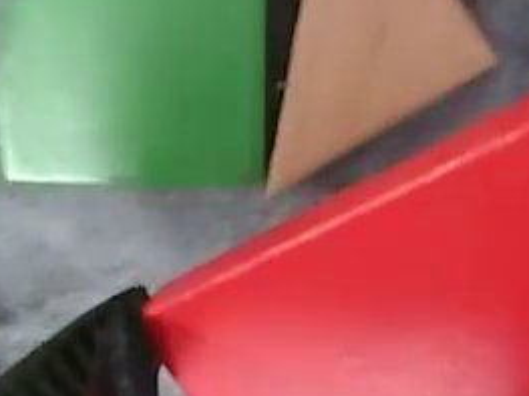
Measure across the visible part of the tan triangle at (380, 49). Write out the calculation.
Physical size ≈ 2.5 cm
Edges: (293, 34), (487, 69)
Size in the image = √((487 - 293)² + (69 - 34)²) = 197 px
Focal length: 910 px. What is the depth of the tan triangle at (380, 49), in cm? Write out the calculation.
Distance from the camera = focal length × physical size / size in the image = 910 × 2.5 / 197 = 11.5 cm
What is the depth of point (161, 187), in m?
0.13
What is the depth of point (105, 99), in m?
0.12
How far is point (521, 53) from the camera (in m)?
0.12
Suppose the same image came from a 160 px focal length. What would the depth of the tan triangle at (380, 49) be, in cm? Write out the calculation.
Distance from the camera = focal length × physical size / size in the image = 160 × 2.5 / 197 = 2.0 cm
